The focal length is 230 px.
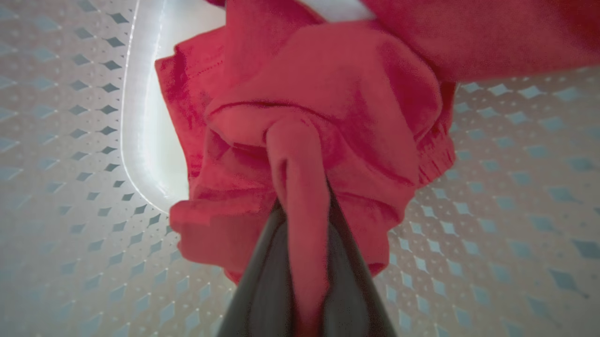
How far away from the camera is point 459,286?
122mm

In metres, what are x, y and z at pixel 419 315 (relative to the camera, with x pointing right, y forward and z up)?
(0.070, 0.130, -0.091)

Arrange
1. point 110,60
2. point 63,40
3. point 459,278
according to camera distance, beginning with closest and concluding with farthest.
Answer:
point 63,40
point 110,60
point 459,278

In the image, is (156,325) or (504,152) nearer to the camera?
(156,325)

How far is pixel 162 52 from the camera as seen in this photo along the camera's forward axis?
127 millimetres

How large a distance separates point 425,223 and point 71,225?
7.76 inches

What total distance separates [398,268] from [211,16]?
0.663 feet

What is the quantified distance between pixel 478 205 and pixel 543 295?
0.050 metres

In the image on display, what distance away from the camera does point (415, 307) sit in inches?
5.30

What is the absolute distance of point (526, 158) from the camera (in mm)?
114

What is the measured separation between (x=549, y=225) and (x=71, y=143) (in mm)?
214

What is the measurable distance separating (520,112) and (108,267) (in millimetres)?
228

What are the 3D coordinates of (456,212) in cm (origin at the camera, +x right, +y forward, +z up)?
(9.7, 13.9, -3.2)

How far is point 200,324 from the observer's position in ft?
0.374

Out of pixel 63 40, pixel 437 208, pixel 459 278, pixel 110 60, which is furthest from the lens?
pixel 437 208

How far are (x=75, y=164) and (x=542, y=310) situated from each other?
0.691 feet

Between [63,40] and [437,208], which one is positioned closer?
[63,40]

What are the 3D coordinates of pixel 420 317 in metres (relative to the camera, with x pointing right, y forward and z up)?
(0.070, 0.129, -0.092)

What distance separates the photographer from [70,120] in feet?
0.304

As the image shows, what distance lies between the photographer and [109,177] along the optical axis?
11.7 centimetres

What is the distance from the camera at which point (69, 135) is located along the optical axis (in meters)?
0.094

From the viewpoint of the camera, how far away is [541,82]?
0.114m

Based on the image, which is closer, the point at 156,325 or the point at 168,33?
the point at 156,325
